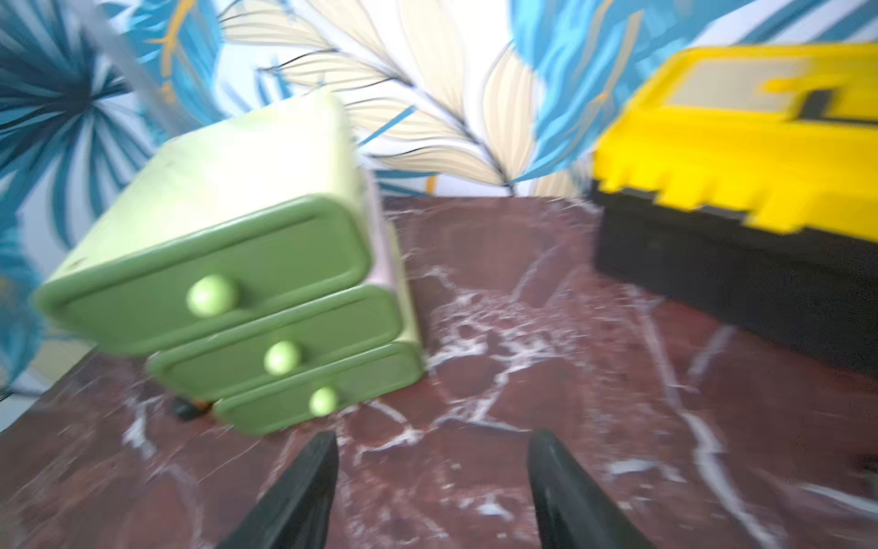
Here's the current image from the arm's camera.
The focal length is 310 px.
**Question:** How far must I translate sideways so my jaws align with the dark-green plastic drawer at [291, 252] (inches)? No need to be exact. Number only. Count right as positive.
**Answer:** -3

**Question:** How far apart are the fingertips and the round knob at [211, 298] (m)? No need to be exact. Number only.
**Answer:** 0.16

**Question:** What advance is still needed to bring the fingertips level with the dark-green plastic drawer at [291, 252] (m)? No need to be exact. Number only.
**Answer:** 0.11

